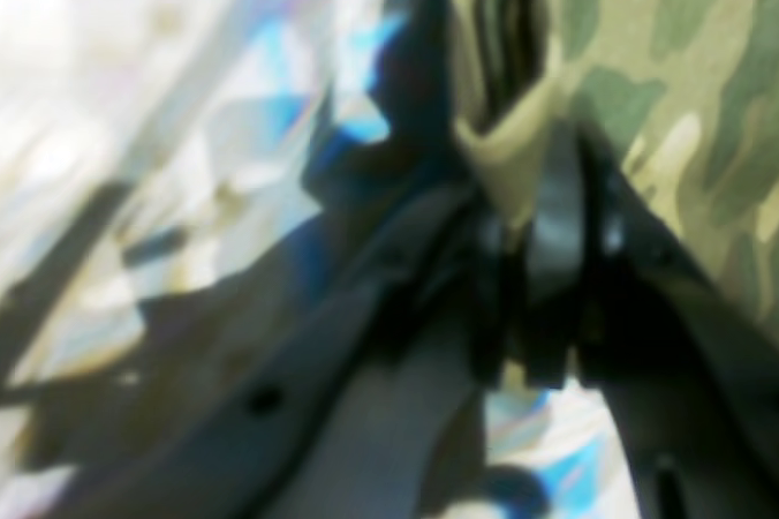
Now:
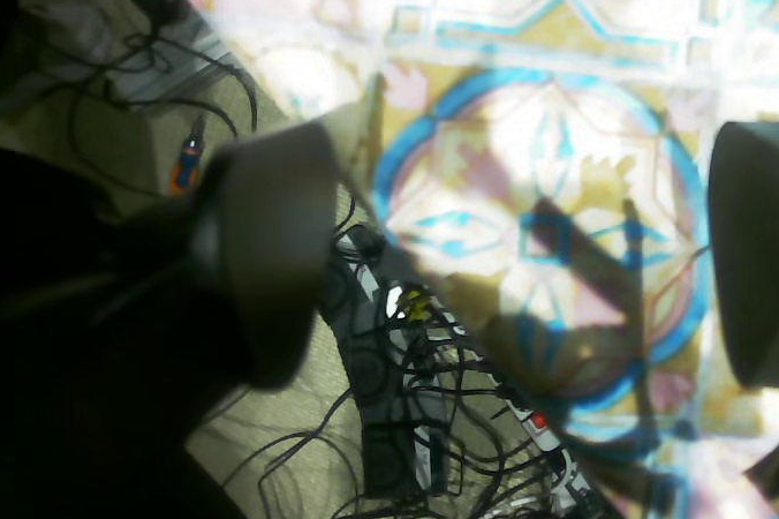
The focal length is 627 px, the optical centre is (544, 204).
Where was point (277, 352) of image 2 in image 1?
on the gripper
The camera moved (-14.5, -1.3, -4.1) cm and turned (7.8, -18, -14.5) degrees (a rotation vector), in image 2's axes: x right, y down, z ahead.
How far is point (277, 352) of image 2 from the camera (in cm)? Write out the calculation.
Same point in image 1: it moves with the camera, so can't triangulate
Estimated depth ≈ 8.5 cm
